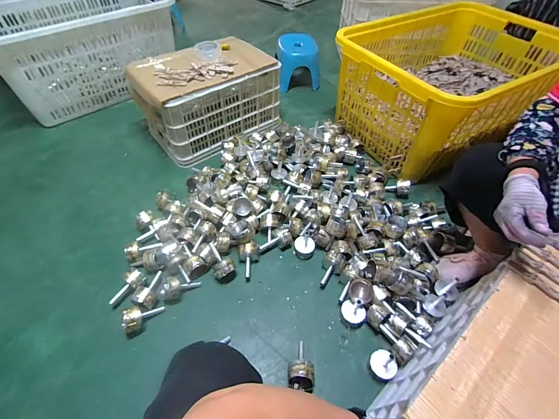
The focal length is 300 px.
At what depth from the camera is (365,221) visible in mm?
1034

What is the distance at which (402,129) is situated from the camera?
3.648 feet

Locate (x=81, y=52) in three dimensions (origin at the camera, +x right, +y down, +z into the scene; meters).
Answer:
(-0.908, -0.719, 1.293)

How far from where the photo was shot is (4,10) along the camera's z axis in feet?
4.657

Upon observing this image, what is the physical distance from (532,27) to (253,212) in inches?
62.13

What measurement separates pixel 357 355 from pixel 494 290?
36.2cm

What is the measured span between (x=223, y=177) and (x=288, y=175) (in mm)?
257

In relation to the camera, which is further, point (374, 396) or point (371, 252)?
point (371, 252)

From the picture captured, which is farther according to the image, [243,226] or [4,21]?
[4,21]

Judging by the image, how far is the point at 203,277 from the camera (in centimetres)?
90.3

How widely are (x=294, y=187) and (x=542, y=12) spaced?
1519mm

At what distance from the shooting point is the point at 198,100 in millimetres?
1075

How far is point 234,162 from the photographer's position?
1195 mm

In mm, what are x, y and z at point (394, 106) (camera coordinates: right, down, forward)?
(420, -380, 1092)

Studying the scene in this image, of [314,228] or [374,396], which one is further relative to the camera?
[314,228]

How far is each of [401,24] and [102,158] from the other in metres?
1.481

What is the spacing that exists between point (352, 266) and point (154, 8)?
1488mm

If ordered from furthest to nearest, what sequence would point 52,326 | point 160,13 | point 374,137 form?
point 160,13
point 374,137
point 52,326

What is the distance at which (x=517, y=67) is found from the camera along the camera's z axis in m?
1.479

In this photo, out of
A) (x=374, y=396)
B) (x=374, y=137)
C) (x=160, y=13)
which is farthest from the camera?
(x=160, y=13)

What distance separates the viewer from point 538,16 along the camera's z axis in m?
1.458

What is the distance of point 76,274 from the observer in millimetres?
910

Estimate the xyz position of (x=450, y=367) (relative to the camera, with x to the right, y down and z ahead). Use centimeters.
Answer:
(28.1, 25.8, 50.8)
